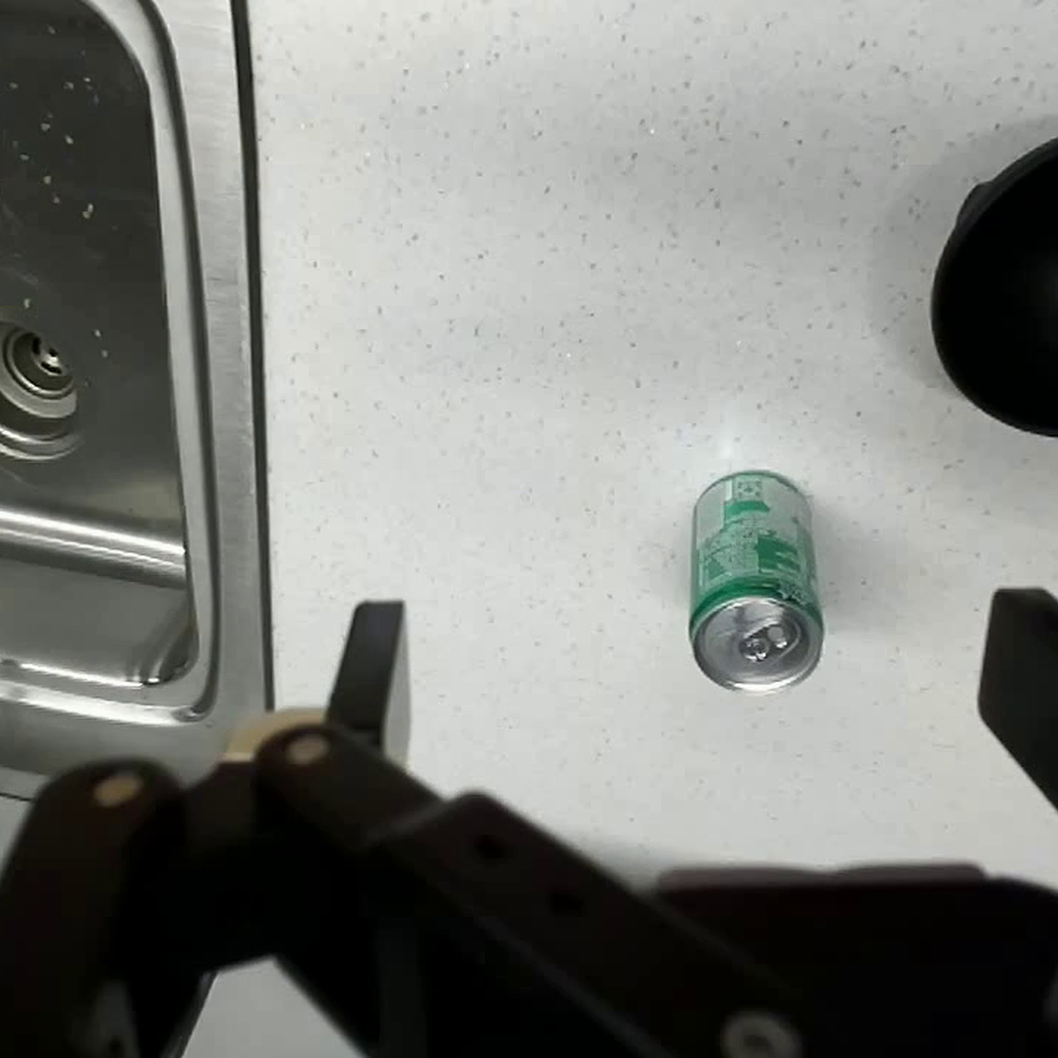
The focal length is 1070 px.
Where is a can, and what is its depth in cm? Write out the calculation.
Location: (756, 622)
Edge pixels: (691, 581), (814, 581)
Size in pixels = 814 − 691 = 123 px
True size ≈ 5.2 cm
Depth = focal length × true size ÷ size in pixels = 1070 × 5.2 ÷ 123 = 45.2 cm
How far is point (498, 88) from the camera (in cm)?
44.8
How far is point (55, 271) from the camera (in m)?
0.683
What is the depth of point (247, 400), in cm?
55.0
